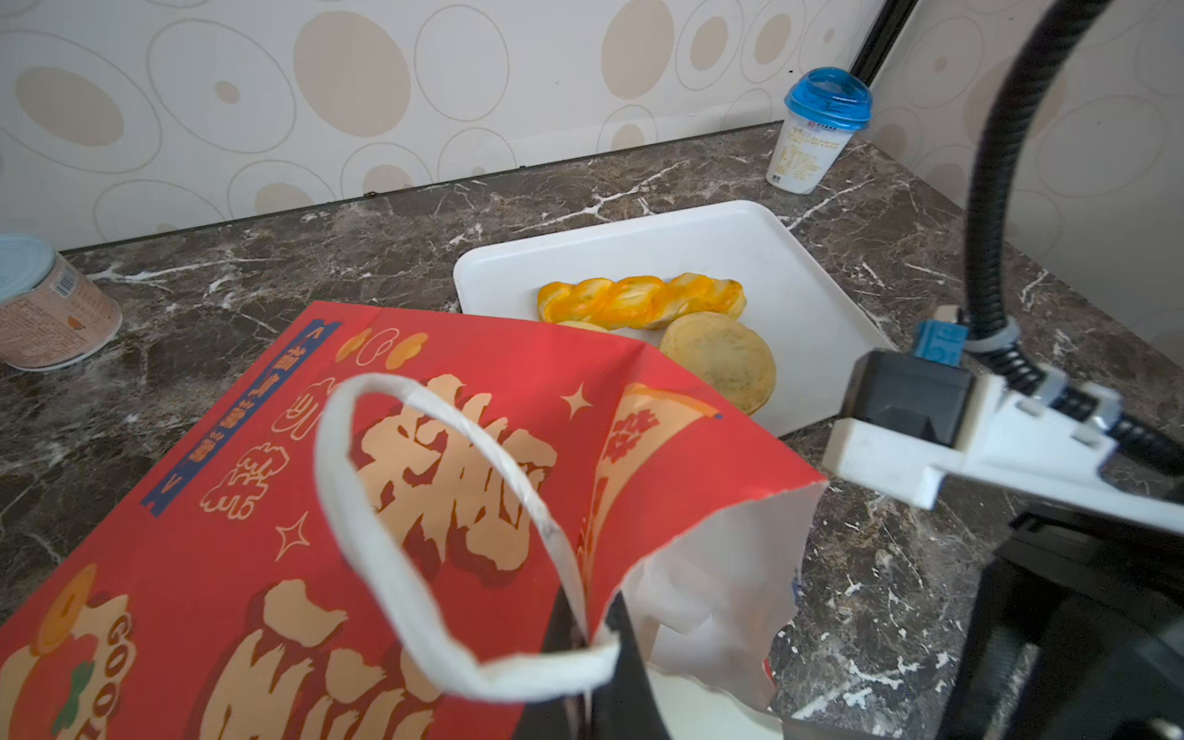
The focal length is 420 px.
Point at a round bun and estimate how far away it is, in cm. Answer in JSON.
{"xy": [709, 343], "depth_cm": 33.1}
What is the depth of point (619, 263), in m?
0.44
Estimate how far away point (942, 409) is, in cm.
13.0
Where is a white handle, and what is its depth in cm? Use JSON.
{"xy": [557, 674], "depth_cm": 6.6}
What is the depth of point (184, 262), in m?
0.39
